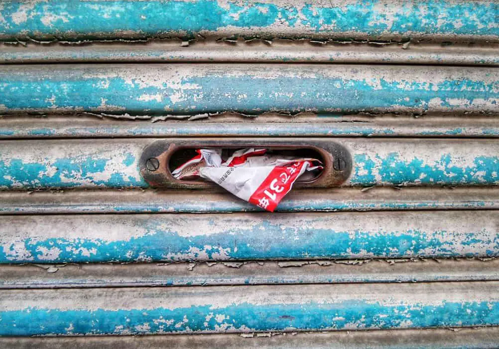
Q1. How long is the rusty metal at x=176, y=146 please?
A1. 221 mm.

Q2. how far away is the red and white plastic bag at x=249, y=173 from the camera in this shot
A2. 357 mm.

